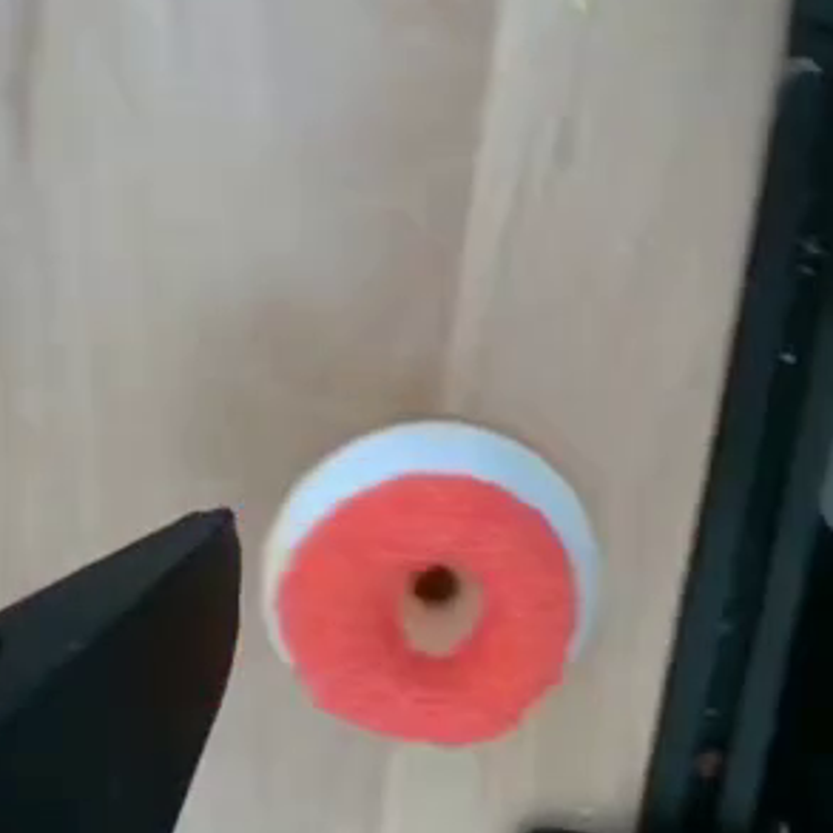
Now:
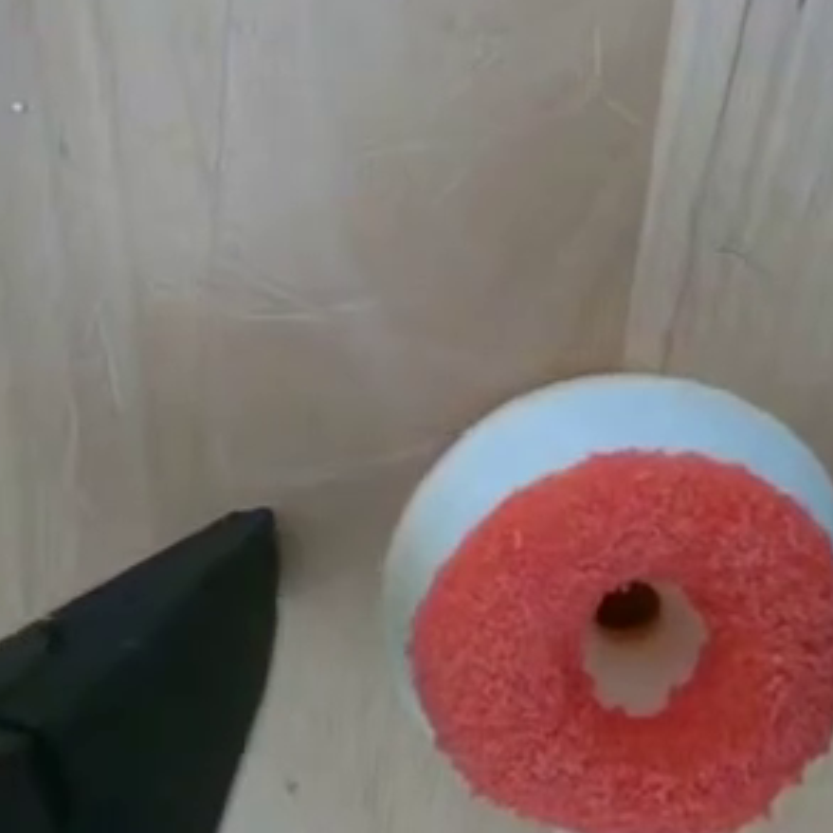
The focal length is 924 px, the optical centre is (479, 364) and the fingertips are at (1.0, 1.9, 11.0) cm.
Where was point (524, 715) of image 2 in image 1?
[353, 653]
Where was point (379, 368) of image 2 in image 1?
[269, 412]
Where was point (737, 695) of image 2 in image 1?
[497, 640]
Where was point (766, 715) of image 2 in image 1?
[515, 654]
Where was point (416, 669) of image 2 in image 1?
[280, 620]
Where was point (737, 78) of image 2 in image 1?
[521, 219]
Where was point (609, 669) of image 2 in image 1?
[421, 625]
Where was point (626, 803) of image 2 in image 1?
[423, 714]
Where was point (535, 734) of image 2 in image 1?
[361, 667]
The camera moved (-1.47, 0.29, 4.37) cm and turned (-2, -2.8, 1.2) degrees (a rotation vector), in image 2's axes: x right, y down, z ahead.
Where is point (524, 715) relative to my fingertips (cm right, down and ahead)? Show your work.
Same point in image 1: (353, 653)
Lens distortion: small
With the camera's turn undone = (353, 653) rotated by (2, 2.8, -1.2) degrees = (405, 619)
Shift in x = 405 - 524 = -119 px
Pixels from centre = 405 - 479 = -74 px
Depth = (focal length · move right - pixels from centre · move ahead) / shift = (924 · (-1.47) - (-74) · 4.37) / (-119) = (-1358.28 - (-323.38)) / (-119) = -1034.9 / (-119) = 8.7 cm
Right of the camera = (x - centre x) · depth / focal length = (524 - 479) · 8.7 / 924 = 0.4 cm
Down from the camera = (y - centre y) · depth / focal length = (715 - 364) · 8.7 / 924 = 3.3 cm
From the fingertips = (right, down, depth) - fingertips = (0.4, 3.3, 8.7) - (1.0, 1.9, 11.0) = (-0.6, 1.4, -2.3) cm
Between the fingers? maybe
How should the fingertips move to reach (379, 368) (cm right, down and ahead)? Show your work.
Same point in image 1: (269, 412)
Lens distortion: small
With the camera's turn undone = (269, 412) rotated by (2, 2.8, -1.2) degrees = (317, 383)
Shift in x = 317 - 379 = -62 px
Pixels from centre = 317 - 479 = -162 px
Depth = (focal length · move right - pixels from centre · move ahead) / shift = (924 · (-1.47) - (-162) · 4.37) / (-62) = (-1358.28 - (-707.94)) / (-62) = -650.34 / (-62) = 10.5 cm
Right of the camera = (x - centre x) · depth / focal length = (379 - 479) · 10.5 / 924 = -1.1 cm
Down from the camera = (y - centre y) · depth / focal length = (368 - 364) · 10.5 / 924 = 0.0 cm
From the fingertips = (right, down, depth) - fingertips = (-1.1, 0.0, 10.5) - (1.0, 1.9, 11.0) = (-2.1, -1.9, -0.5) cm
Between the fingers? no
